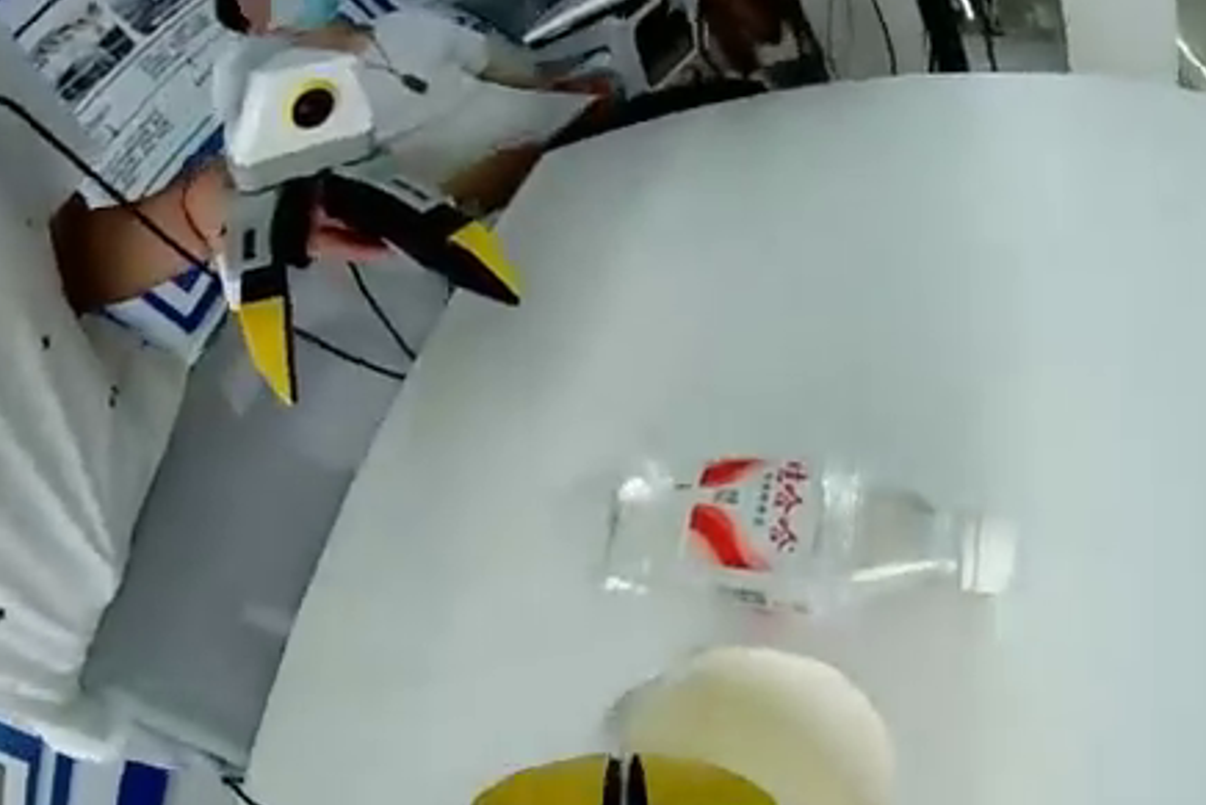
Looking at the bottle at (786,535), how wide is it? 5.1 cm.
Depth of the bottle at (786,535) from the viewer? 18.2 cm.
